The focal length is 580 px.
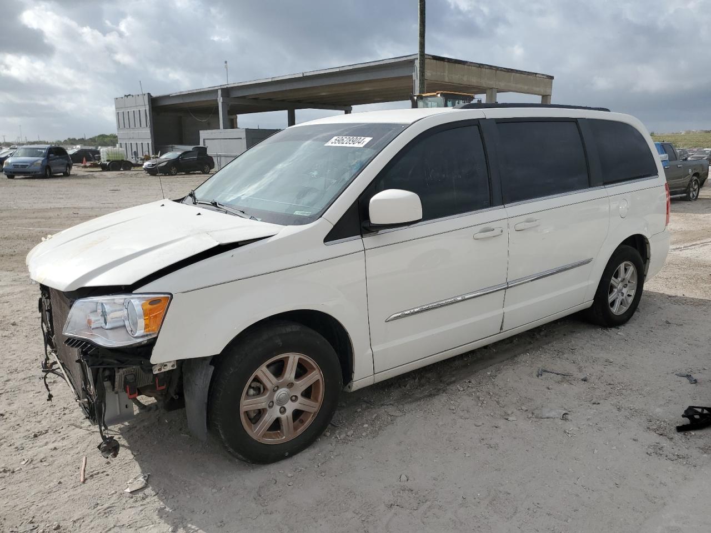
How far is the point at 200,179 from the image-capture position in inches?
1090

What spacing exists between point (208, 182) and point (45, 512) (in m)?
2.52

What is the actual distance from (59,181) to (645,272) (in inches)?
1047

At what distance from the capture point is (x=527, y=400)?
4.00 m

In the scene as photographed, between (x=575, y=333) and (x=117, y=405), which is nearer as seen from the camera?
(x=117, y=405)

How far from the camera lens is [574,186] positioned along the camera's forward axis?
4625 millimetres

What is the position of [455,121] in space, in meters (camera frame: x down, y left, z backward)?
(-0.98, -0.68, -3.91)

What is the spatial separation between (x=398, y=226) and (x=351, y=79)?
2738cm

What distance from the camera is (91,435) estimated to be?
11.7 ft

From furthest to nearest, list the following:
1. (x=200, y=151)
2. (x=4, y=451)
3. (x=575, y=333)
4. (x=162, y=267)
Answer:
(x=200, y=151)
(x=575, y=333)
(x=4, y=451)
(x=162, y=267)

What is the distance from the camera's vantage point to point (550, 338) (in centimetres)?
515

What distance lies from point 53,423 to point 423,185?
2.82 metres

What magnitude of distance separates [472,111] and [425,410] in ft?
6.83

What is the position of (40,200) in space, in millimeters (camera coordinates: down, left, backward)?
(-2036, 9670, -17766)

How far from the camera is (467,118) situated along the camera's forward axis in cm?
398

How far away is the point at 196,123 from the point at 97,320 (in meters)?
49.8

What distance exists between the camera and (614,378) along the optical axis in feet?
14.2

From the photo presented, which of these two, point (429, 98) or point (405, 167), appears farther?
point (429, 98)

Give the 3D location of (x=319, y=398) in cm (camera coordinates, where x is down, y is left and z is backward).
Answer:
(76, 21, -332)

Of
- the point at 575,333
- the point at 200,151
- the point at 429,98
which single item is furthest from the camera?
the point at 200,151

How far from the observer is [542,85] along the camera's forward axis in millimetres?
32250

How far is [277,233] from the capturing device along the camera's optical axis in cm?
314
